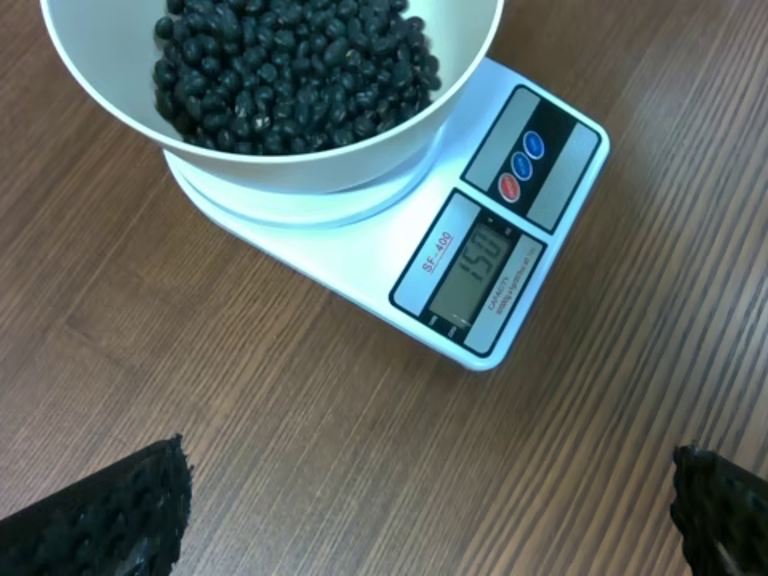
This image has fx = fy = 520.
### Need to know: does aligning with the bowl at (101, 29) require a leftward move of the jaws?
yes

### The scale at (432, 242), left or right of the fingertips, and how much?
left 0.5 cm

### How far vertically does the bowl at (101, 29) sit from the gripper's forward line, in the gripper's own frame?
up 7.5 cm

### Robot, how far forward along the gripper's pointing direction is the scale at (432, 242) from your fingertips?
16.7 cm

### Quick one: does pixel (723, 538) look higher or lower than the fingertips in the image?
lower

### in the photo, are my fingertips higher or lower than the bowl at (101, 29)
lower

